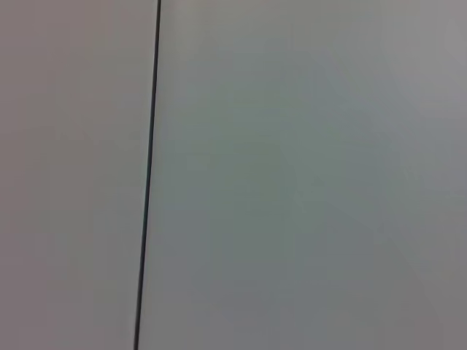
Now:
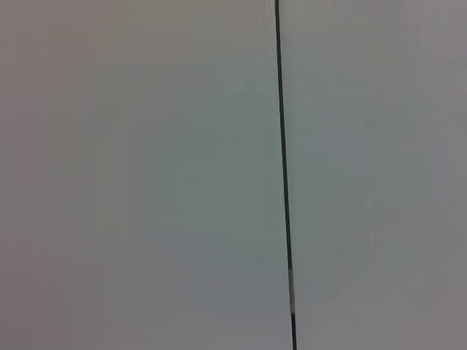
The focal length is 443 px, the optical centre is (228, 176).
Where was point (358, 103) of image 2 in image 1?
[228, 278]
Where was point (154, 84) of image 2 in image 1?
out of view
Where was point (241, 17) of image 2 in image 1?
[109, 172]
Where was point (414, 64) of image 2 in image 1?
[287, 242]
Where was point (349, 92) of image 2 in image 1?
[219, 264]
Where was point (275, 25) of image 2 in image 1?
[146, 184]
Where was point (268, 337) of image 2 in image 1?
out of view
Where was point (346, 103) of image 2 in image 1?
[216, 276]
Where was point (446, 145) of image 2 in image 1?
[318, 333]
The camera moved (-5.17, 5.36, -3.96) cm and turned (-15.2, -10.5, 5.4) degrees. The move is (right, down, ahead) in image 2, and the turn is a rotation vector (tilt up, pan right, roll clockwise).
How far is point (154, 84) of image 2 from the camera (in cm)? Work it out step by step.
In image 1: out of view, so can't triangulate
Depth by eye ≈ 45.5 cm
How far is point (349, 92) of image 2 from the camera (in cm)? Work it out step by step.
In image 1: (219, 264)
Lens distortion: small
Corrected for the turn = (219, 264) rotated by (15.2, 10.5, -5.4) degrees = (303, 142)
Shift in y = 142 − 92 = 50 px
Pixels from centre = 142 − 176 = -34 px
Depth = (focal length × move down − pixels from centre × move ahead) / shift = (443 × 5.36 − (-34) × (-3.96)) / 50 = (2374.48 − 134.64) / 50 = 2239.84 / 50 = 44.8 cm
